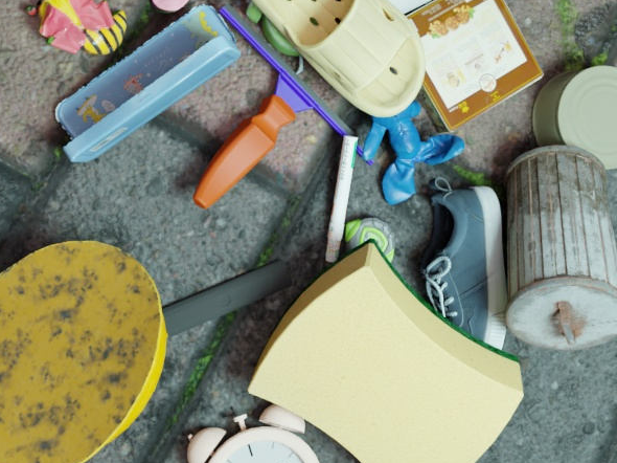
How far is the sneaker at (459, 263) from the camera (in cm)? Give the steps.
Opposite edges: (473, 186), (473, 337)
True size across the line of sight ≈ 17.4 cm
Size in pixels = 337 - 186 = 151 px
Focal length ≈ 960 px
Distance = focal length × true size / size in pixels = 960 × 17.4 / 151 = 110.6 cm
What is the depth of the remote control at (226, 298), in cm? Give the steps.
Opposite edges: (165, 322), (289, 271)
True size across the line of sight ≈ 15.0 cm
Size in pixels = √((289 - 165)² + (322 - 271)²) = 134 px
Distance = focal length × true size / size in pixels = 960 × 15.0 / 134 = 107.5 cm
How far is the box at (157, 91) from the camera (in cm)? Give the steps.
Opposite edges: (62, 149), (230, 32)
True size across the line of sight ≈ 21.7 cm
Size in pixels = √((230 - 62)² + (149 - 32)²) = 205 px
Distance = focal length × true size / size in pixels = 960 × 21.7 / 205 = 101.6 cm
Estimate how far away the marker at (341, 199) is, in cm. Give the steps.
Opposite edges: (350, 135), (330, 263)
True size across the line of sight ≈ 14.8 cm
Size in pixels = √((350 - 330)² + (263 - 135)²) = 130 px
Distance = focal length × true size / size in pixels = 960 × 14.8 / 130 = 109.3 cm
